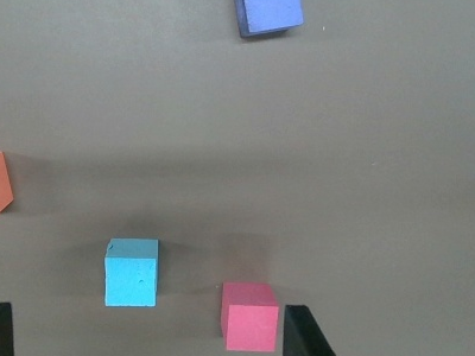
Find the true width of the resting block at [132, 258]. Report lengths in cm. 5.7
